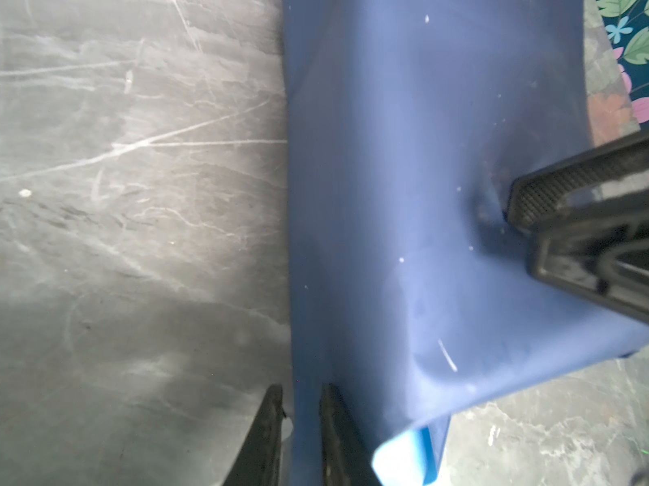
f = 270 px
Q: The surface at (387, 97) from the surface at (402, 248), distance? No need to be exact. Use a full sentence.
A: The surface at (387, 97) and the surface at (402, 248) are 0.04 meters apart.
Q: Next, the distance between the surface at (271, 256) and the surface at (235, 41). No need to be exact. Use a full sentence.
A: distance from the surface at (271, 256) to the surface at (235, 41) is roughly 0.11 meters
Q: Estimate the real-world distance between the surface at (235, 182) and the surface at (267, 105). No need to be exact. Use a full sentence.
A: The distance from the surface at (235, 182) to the surface at (267, 105) is 0.05 meters.
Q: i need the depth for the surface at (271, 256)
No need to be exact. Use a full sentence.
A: From where the picture was taken, the surface at (271, 256) is about 0.14 meters away.
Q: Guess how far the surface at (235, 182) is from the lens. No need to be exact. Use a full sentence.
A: The surface at (235, 182) appears at a camera distance of 0.13 meters.
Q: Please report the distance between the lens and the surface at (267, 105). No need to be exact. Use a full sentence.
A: The camera is separated from the surface at (267, 105) by 0.15 meters.
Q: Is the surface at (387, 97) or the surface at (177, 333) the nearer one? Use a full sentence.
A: Between the surface at (177, 333) and the surface at (387, 97), the nearer to the camera turns out to be the surface at (387, 97).
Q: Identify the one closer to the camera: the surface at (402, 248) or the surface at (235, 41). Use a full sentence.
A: Of the surface at (235, 41) and the surface at (402, 248), the one nearer the lens is the surface at (402, 248).
